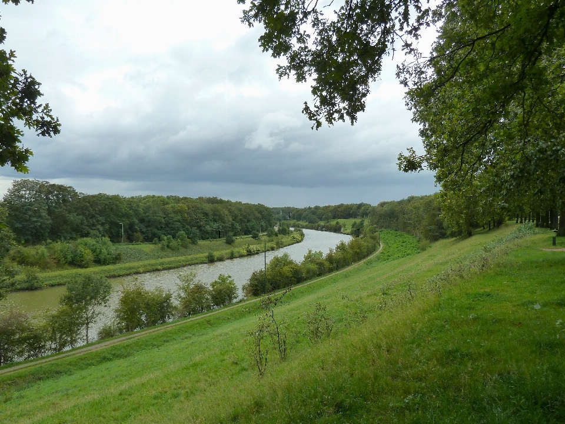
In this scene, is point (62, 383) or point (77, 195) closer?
point (62, 383)

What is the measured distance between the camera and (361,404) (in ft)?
13.8

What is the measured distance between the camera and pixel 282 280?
37.8 metres

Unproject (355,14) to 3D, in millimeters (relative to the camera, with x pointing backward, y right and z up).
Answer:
(-4574, 1069, 2880)

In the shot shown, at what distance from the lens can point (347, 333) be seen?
8547mm

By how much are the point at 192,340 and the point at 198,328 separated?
17.6 ft

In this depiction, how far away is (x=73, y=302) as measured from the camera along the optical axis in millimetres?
25109

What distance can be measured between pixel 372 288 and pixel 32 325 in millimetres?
24096

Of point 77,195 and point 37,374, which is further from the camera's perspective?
point 77,195

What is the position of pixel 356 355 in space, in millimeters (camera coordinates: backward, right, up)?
(-5809, 1368, -2665)

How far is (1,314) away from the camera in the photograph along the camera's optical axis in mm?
22703

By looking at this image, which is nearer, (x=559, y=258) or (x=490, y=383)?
(x=490, y=383)

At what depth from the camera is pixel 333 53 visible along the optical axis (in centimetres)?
475

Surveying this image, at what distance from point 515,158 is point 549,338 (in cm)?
499

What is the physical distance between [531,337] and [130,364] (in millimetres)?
18517

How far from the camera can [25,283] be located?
128 ft

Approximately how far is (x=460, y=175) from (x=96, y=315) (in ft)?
97.6

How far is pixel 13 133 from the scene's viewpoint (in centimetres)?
510

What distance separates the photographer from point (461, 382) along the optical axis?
4.18m

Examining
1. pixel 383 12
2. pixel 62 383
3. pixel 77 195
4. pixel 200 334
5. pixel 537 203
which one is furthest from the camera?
pixel 77 195

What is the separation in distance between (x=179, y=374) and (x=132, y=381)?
9.04ft

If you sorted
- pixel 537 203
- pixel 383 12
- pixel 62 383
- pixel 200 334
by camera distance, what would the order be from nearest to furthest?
1. pixel 383 12
2. pixel 537 203
3. pixel 62 383
4. pixel 200 334

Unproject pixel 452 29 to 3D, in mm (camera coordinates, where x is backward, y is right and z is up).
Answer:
(-6031, 3276, 3503)
